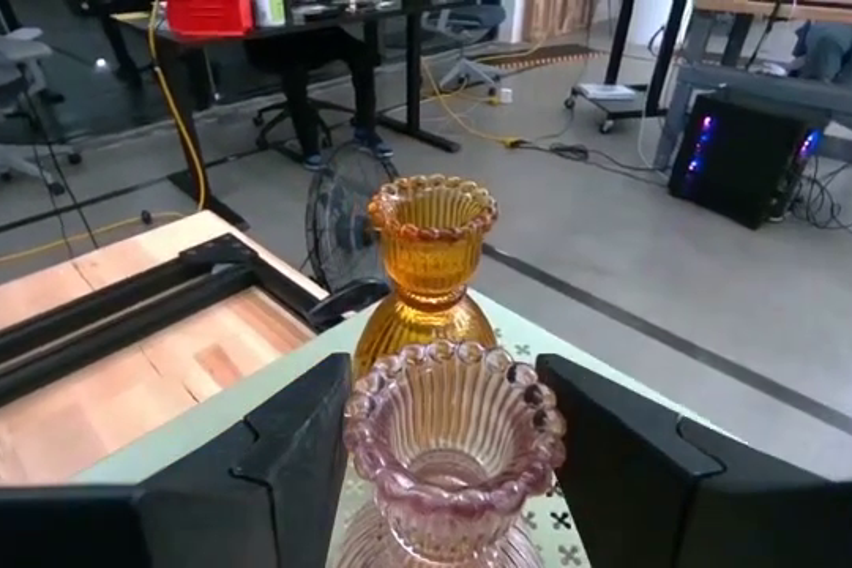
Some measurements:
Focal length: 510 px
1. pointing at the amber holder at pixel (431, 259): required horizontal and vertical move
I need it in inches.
0.1 in to the left and 0.4 in up
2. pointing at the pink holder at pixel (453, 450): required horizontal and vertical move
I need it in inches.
0.0 in to the left and 0.4 in down
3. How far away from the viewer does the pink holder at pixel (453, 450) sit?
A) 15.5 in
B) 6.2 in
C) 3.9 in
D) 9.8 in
C
